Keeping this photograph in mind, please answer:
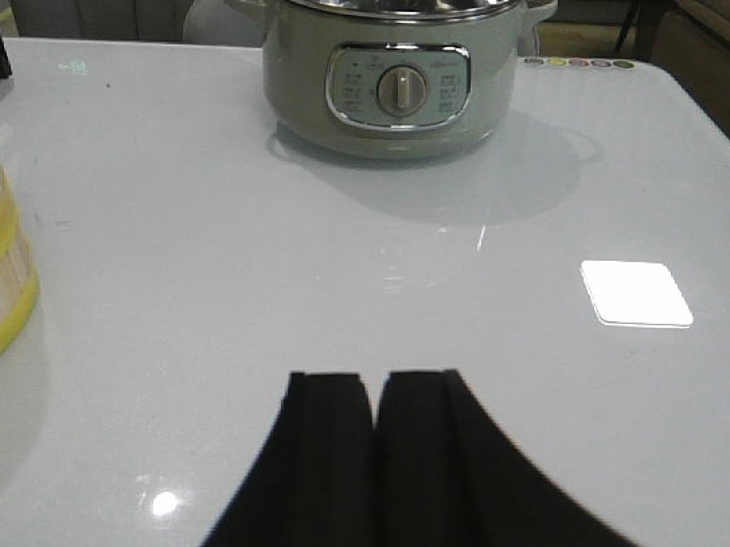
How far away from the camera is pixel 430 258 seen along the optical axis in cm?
50.5

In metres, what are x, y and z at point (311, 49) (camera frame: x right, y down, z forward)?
(-0.045, -0.188, 0.548)

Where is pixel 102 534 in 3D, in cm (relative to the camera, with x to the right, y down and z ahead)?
(-12.7, 12.6, 33.1)

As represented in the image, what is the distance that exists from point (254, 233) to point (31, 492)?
0.805 ft

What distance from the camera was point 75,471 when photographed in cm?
35.7

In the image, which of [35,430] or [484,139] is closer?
[35,430]

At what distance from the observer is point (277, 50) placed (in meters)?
0.581

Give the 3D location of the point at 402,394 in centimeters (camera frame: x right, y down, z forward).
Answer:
(0.6, 2.0, 11.2)

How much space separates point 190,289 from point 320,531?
1.344 feet

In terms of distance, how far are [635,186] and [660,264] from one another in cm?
11.9

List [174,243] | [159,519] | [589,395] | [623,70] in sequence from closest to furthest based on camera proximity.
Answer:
[159,519]
[589,395]
[174,243]
[623,70]

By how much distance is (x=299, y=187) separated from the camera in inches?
23.04

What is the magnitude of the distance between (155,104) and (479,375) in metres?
0.483

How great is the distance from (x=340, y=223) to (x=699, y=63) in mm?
1248

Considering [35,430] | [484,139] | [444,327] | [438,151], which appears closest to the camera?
[35,430]

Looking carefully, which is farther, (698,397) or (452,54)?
(452,54)

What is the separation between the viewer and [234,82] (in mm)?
755

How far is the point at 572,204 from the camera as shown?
577 millimetres

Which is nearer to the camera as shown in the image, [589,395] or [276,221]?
[589,395]

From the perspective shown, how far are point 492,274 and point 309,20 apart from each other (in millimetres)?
255

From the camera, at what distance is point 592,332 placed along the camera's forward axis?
446 millimetres

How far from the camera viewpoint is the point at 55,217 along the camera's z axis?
537 millimetres

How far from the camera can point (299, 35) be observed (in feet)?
1.804
